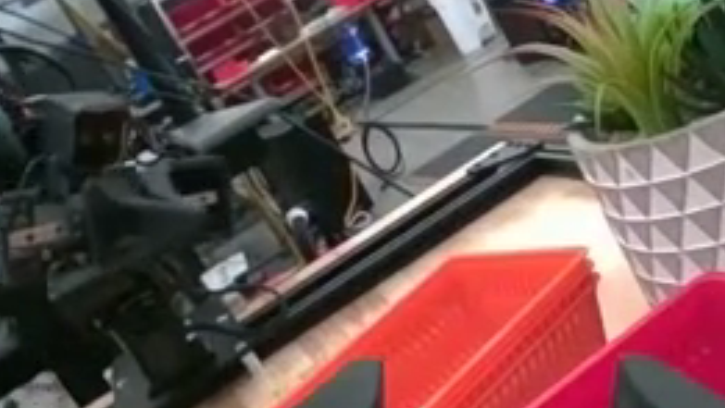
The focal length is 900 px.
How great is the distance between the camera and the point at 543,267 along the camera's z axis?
47.7 centimetres

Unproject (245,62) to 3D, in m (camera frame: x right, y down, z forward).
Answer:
(-0.499, -0.611, 3.974)

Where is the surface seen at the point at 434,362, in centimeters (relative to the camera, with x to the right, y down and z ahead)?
(4.3, 9.4, 52.9)

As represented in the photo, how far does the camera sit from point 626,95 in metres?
0.396

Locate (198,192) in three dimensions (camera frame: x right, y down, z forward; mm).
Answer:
(-124, -8, 699)

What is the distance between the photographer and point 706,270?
1.302 ft

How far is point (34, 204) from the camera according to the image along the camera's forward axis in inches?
23.77

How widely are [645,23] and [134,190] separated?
0.368 meters

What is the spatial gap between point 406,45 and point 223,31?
2.661 ft

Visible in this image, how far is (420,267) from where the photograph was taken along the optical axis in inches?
32.11

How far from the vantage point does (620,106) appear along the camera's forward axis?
409mm

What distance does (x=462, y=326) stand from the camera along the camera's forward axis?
0.539 meters

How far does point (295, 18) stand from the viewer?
13.009ft

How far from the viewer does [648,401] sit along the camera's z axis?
0.089 m
